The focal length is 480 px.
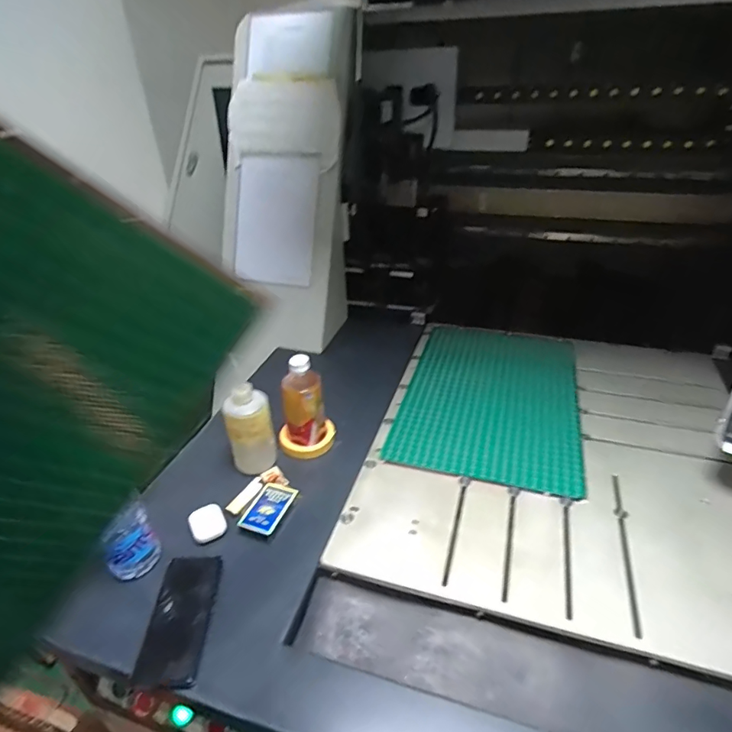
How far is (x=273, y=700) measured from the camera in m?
0.554

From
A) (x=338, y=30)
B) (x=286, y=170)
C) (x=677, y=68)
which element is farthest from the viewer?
(x=677, y=68)

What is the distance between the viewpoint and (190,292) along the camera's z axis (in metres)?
0.469

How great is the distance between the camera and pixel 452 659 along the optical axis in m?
0.598

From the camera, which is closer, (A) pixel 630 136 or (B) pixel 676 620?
(B) pixel 676 620

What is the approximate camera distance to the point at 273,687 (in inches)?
22.26

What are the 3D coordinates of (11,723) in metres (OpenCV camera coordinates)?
(-0.465, 0.469, 0.631)

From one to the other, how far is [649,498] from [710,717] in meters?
0.297

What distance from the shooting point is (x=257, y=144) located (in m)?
1.168

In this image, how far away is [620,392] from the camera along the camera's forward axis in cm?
100.1

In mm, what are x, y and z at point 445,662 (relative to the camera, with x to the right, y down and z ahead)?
(98, 368, 597)

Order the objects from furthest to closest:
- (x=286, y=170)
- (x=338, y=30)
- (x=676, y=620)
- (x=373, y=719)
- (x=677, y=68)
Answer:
1. (x=677, y=68)
2. (x=286, y=170)
3. (x=338, y=30)
4. (x=676, y=620)
5. (x=373, y=719)

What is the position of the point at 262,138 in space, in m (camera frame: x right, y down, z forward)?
(-0.250, -0.548, 1.160)

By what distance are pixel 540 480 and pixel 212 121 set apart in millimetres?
1474

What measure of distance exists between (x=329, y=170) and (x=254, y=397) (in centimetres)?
60.5

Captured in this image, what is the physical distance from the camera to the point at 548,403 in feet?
3.156

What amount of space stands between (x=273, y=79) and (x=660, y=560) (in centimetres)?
120.2

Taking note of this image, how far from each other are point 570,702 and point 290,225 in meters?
1.101

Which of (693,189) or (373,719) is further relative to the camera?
(693,189)

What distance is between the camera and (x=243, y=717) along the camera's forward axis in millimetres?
539

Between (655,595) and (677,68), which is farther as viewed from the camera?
(677,68)

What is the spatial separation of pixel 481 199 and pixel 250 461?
3.311ft

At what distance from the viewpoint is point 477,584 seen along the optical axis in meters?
0.642
